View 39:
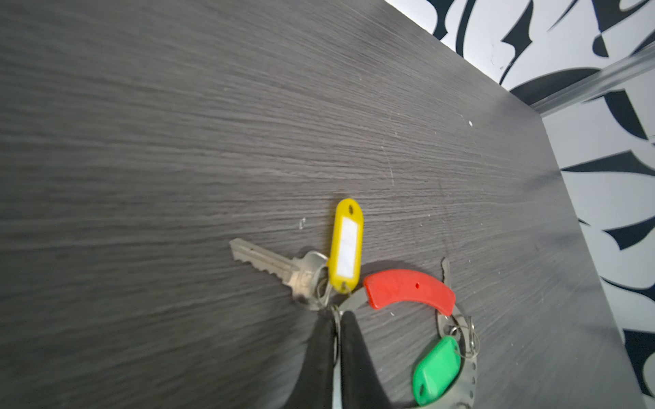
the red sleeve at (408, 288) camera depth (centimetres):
14.0
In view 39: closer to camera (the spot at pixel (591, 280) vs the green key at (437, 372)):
green key at (437, 372)
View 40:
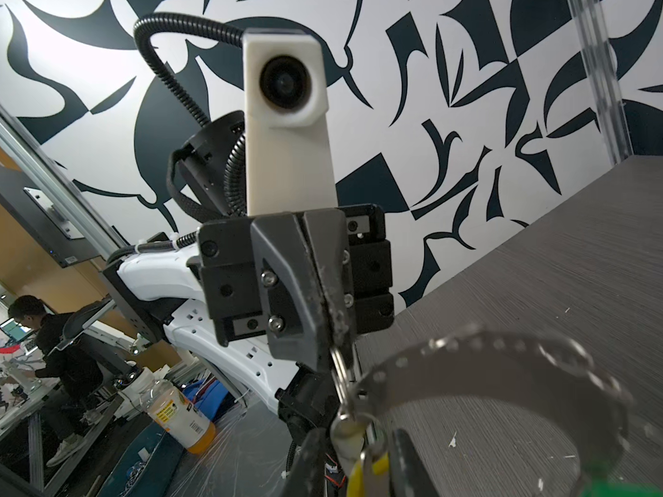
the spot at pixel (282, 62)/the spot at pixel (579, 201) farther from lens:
spot at pixel (579, 201)
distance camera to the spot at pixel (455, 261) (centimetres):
74.2
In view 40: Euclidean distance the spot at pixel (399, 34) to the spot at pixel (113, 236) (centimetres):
67.0
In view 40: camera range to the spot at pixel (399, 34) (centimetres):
61.5
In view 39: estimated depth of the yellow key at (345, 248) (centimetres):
12.4
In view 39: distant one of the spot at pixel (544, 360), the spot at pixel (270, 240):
spot at pixel (544, 360)
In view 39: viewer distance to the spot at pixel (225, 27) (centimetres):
12.5
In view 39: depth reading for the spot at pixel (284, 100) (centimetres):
13.4
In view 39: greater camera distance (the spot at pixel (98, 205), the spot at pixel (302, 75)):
spot at pixel (302, 75)
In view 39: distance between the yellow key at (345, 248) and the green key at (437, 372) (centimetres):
9.7
